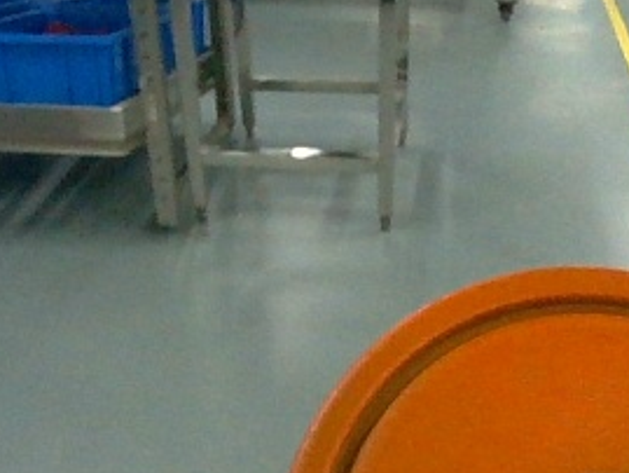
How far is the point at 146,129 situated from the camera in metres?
2.23

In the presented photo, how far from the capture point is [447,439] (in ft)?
0.22

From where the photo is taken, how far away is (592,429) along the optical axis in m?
0.07

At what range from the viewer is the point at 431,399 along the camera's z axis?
68 mm

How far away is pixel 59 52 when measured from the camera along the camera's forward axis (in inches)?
81.88

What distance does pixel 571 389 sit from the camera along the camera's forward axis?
66 millimetres
